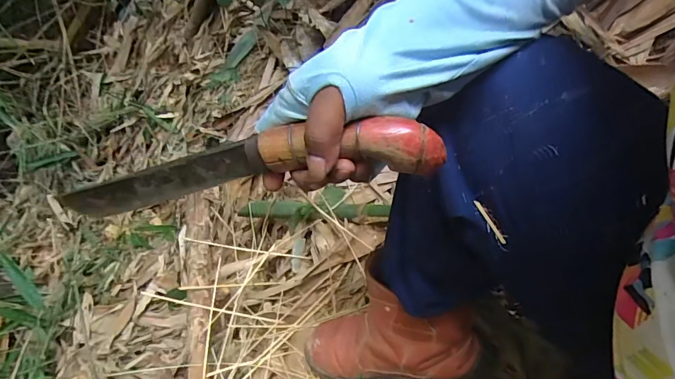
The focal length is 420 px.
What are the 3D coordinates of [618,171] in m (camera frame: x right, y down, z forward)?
(0.217, -0.014, 0.327)

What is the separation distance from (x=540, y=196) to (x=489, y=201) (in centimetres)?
4.1

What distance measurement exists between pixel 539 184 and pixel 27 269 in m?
1.90

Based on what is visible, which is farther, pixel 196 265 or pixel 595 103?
pixel 196 265

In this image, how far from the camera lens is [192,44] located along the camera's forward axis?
6.169 feet

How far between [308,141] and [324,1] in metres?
0.98

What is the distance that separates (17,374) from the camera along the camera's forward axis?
1.12 metres

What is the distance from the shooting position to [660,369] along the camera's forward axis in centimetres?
23.0

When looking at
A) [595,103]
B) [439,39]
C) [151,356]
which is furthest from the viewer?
[151,356]

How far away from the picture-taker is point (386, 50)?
0.28 m

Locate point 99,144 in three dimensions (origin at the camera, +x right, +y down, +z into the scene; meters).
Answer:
(-1.156, -0.218, 2.049)

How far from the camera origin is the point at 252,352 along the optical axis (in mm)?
768

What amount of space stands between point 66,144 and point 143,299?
1.21m

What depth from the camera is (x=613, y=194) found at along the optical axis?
330 mm

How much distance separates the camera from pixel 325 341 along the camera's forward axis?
0.67 meters

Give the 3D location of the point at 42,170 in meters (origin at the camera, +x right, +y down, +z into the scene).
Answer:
(-1.428, -0.091, 2.041)

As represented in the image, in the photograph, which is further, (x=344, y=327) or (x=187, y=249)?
(x=187, y=249)

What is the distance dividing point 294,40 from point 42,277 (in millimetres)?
1371

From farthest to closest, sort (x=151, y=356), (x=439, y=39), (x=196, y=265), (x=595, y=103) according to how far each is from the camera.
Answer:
(x=151, y=356) → (x=196, y=265) → (x=595, y=103) → (x=439, y=39)

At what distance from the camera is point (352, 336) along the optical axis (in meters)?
0.66

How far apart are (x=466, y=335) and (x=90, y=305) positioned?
111.2 cm

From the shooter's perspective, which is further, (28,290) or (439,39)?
(28,290)

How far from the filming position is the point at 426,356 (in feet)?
1.78
